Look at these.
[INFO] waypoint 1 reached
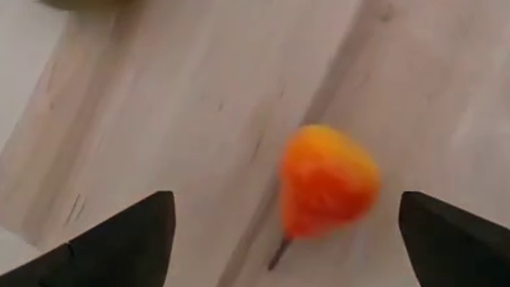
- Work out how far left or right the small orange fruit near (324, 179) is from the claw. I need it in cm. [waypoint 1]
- right by 0.9 cm
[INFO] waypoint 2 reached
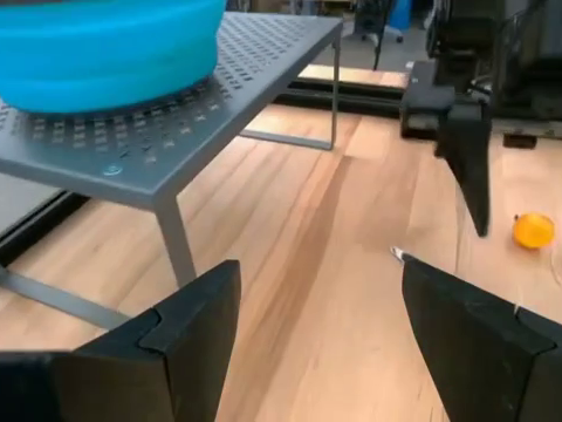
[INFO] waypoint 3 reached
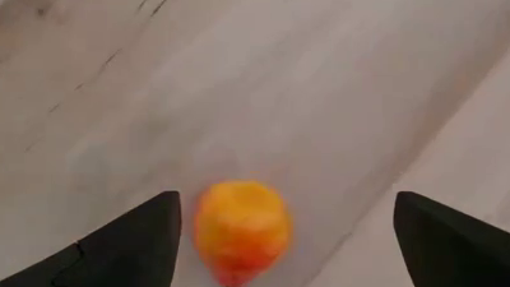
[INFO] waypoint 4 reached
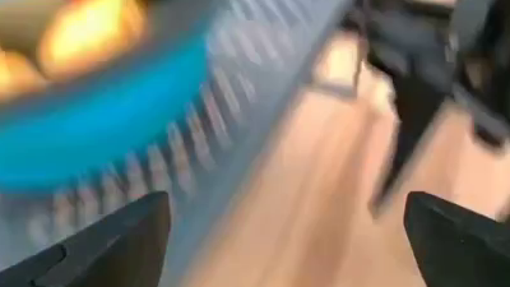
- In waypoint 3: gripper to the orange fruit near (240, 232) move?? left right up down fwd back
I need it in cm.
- left by 1.4 cm, then down by 0.9 cm, then forward by 0.4 cm
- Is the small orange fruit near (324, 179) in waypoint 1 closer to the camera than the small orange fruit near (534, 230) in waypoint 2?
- yep
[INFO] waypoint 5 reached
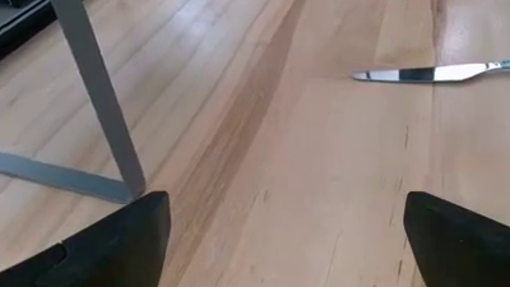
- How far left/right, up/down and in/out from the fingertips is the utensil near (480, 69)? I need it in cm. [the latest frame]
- right by 16.1 cm, then up by 0.0 cm, then forward by 21.5 cm
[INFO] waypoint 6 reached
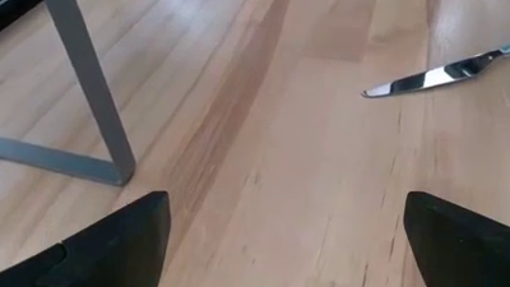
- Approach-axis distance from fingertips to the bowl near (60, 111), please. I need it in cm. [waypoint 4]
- 2.1 cm
